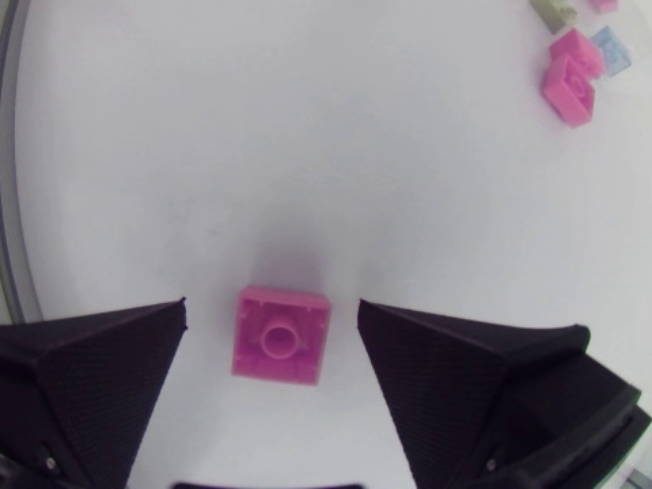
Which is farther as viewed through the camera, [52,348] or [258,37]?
[258,37]

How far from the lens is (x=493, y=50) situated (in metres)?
0.134

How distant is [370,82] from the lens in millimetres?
126

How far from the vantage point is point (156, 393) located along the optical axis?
3.01 inches

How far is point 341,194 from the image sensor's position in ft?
0.413

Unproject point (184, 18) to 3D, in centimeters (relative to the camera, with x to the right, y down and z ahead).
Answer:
(-6.8, -11.7, 11.4)

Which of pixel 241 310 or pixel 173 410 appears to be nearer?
pixel 241 310

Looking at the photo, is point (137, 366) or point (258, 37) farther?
point (258, 37)

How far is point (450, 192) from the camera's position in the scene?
0.132 m

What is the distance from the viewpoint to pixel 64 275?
11.2cm

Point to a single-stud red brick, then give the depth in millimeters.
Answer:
(281, 334), 102 millimeters

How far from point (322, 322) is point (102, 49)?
0.176 m

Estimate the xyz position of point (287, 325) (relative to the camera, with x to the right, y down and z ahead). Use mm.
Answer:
(-12, 27, 101)

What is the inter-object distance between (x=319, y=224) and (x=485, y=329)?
80mm

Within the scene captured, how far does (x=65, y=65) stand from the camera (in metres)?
0.106

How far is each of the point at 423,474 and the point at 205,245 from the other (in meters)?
0.114

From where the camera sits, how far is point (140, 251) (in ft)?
0.383

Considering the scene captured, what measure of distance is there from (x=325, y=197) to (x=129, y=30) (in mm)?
140
